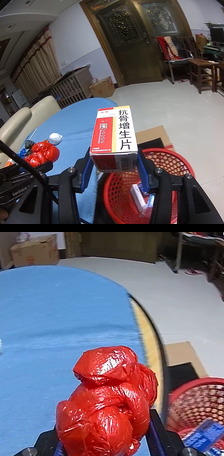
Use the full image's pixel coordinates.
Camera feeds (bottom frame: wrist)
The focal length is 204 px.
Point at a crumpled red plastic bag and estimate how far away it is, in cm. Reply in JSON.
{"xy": [107, 407], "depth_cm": 10.0}
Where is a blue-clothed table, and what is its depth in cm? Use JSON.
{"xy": [28, 315], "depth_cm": 41.7}
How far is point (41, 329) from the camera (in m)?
0.380
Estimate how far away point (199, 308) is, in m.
1.543
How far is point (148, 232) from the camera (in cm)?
199.1
